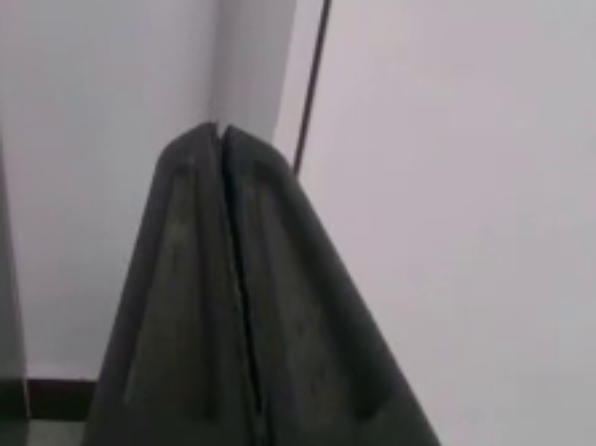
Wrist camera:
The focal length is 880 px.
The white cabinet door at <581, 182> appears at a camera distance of 33.4 centimeters.
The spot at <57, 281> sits 71.6 centimeters from the camera.
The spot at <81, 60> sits 56.2 centimeters from the camera.
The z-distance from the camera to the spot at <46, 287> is 71.7 centimeters.
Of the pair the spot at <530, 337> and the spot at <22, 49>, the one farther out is the spot at <22, 49>.
